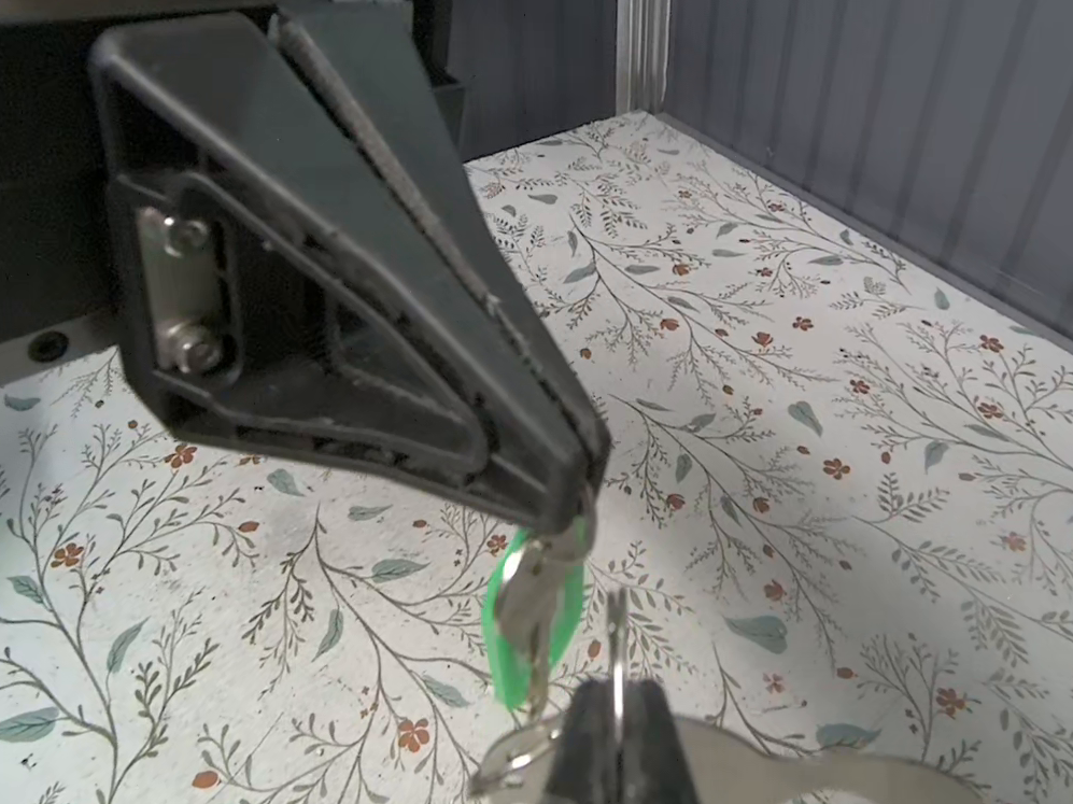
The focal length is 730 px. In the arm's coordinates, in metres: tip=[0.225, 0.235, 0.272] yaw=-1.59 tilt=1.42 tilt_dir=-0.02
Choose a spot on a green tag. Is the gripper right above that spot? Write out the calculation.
Green tag: at (564, 610)
Going straight down, the gripper lands: below the image
Gap right in the image ~ -0.007 m
Gap up in the image ~ 0.020 m
Image right, in the arm's axes = (cos(yaw), sin(yaw)) = (cos(-1.59), sin(-1.59)) = (-0.019, -1.000)
Image up, in the arm's axes = (-sin(yaw), cos(yaw)) = (1.000, -0.019)
Move = gap right * image right + gap up * image up = -0.007 * (-0.019, -1.000) + 0.020 * (1.000, -0.019) = (0.020, 0.007) m
Target = tip + move = (0.225, 0.235) + (0.020, 0.007) = (0.245, 0.242) m
Distance to move = sqrt(0.020**2 + 0.007**2) = 0.021 m
Lined up (within 0.02 m)? 0.021 >= 0.02, so no
